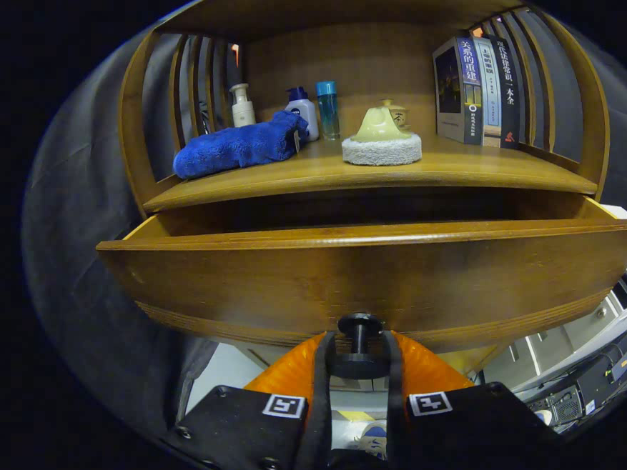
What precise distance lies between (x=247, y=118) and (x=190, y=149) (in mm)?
207

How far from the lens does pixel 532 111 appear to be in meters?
0.18

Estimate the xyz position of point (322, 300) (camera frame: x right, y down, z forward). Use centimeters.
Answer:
(0.5, 4.6, 13.9)

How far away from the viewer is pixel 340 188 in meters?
0.18

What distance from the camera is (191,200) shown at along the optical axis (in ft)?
0.75

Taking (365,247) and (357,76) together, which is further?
(357,76)

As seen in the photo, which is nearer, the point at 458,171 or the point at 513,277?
the point at 513,277

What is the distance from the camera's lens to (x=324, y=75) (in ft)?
1.34

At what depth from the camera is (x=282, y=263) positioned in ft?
0.43

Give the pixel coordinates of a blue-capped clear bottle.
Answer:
(327, 110)

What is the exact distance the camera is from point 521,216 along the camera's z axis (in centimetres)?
25.4

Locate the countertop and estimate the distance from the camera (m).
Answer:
[468,169], 0.162 m

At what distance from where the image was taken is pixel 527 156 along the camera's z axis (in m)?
0.21

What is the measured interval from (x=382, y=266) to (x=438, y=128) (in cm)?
45.6

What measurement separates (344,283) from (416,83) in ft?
1.70

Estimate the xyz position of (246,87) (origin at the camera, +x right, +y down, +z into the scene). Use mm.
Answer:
(-165, -358, 389)

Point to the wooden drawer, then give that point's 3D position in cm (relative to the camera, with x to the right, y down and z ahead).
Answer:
[369,276], at (3.0, 2.6, 12.4)

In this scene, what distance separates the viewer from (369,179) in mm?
176

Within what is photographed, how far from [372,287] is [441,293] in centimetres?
4.4

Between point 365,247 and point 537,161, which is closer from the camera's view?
point 365,247

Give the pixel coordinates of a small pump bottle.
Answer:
(242,106)

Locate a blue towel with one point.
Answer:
(239, 148)
